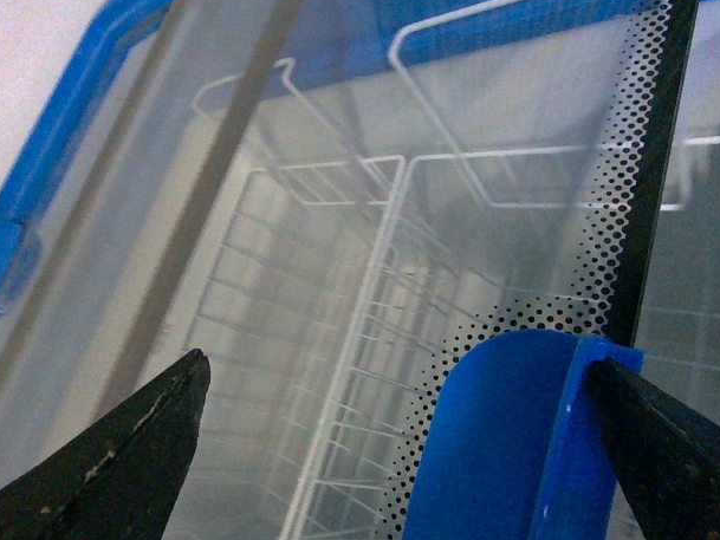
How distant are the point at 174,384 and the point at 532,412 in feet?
0.229

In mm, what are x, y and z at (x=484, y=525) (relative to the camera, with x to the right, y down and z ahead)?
(24, 50, 91)

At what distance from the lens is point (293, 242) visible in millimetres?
568

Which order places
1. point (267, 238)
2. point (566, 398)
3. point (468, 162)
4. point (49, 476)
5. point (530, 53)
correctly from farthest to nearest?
point (267, 238), point (468, 162), point (530, 53), point (566, 398), point (49, 476)

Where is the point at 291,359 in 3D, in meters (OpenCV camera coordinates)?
(-0.082, 0.108, 0.565)

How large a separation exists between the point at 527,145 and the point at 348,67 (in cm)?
13.1

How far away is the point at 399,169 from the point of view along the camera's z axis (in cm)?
38.0

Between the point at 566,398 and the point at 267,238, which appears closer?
the point at 566,398

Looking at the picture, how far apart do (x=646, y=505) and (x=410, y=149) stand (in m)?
0.325

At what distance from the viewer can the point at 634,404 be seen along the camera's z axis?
8.4 centimetres

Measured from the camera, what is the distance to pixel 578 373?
9.4 cm

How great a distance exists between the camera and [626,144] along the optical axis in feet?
0.392

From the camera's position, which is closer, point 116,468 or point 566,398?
point 116,468

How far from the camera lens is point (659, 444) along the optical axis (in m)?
0.079

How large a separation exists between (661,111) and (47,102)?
0.474m

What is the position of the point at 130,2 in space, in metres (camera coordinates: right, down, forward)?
(-0.185, -0.216, 0.377)

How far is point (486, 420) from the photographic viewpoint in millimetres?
99

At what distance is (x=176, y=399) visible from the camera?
0.275ft

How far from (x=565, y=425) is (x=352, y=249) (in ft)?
1.548

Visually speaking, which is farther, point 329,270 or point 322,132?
point 329,270

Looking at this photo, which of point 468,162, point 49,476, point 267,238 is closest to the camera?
point 49,476

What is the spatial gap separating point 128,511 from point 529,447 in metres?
0.073

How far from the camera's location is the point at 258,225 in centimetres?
53.1
